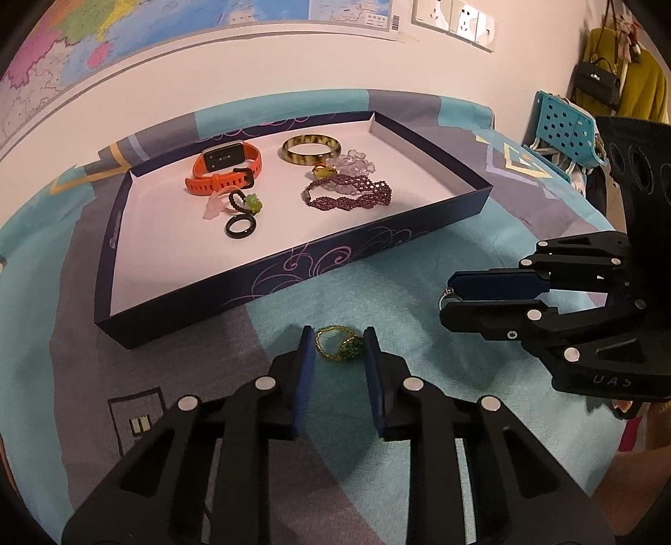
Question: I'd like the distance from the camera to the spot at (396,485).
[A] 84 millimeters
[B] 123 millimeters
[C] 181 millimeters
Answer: A

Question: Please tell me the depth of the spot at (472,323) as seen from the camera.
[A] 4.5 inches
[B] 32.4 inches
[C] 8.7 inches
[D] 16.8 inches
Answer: A

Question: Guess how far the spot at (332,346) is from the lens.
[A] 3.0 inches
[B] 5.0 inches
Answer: B

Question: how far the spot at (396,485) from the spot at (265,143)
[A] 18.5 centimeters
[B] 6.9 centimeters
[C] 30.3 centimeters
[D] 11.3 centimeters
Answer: C

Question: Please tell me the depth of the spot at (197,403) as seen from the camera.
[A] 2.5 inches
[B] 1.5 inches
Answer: A

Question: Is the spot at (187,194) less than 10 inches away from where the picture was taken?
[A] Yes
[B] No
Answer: A

